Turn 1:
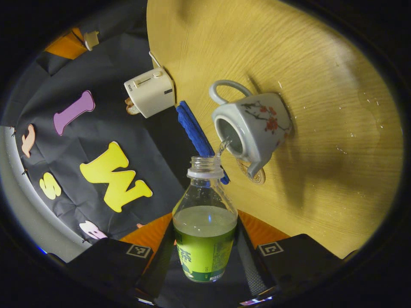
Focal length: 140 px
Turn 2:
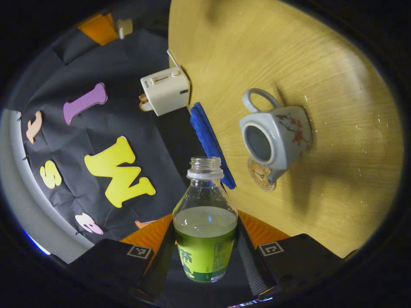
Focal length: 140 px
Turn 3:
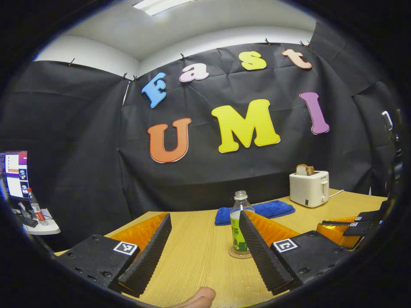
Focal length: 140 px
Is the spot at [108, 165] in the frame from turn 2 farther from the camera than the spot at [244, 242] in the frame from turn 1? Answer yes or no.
yes
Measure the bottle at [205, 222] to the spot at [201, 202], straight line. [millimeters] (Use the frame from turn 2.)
19
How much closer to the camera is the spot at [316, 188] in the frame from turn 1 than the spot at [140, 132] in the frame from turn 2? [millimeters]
439
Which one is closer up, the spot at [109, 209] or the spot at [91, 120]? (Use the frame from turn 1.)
spot at [91, 120]
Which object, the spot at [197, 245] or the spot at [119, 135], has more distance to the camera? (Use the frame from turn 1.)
spot at [119, 135]
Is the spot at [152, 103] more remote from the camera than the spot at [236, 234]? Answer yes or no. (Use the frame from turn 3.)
yes
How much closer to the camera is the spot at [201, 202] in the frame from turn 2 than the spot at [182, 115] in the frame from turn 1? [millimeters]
310
